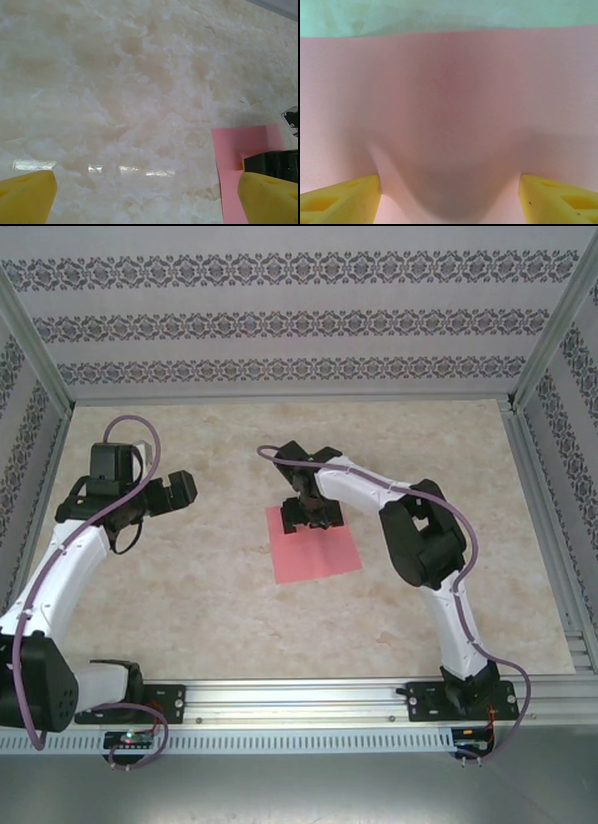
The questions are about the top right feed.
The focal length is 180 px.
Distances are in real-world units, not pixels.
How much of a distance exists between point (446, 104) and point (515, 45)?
0.035 metres

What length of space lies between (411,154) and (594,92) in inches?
3.29

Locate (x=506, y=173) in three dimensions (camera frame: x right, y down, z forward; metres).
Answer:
(0.028, 0.029, 0.090)

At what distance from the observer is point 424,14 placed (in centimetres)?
6.6

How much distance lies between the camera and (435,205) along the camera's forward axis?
9.6 cm

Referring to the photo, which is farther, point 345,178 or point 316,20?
point 345,178

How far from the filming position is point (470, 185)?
92 millimetres

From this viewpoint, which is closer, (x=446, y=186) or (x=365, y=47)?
(x=365, y=47)

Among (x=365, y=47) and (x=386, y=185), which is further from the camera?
(x=386, y=185)

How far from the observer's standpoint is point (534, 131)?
82 millimetres

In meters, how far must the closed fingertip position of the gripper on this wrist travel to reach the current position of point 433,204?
0.015

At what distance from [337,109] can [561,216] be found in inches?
3.68

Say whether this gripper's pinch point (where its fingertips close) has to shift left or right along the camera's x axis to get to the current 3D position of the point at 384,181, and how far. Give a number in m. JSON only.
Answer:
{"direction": "left", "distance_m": 0.033}

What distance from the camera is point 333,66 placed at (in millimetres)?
72

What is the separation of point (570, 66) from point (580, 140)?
0.116 feet

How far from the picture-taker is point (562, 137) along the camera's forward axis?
83 millimetres

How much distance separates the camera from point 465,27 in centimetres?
6.7

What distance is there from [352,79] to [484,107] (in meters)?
0.055

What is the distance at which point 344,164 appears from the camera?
8.7cm

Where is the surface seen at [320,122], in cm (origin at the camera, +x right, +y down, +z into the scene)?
(-5.7, 0.4, 8.0)

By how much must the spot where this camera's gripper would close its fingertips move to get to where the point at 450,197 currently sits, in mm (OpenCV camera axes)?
(0, 8, 1)

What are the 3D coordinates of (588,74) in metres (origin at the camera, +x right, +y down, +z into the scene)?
(0.057, -0.016, 0.074)

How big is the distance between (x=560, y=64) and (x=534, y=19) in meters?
0.021

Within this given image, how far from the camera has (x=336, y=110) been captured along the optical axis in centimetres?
7.8
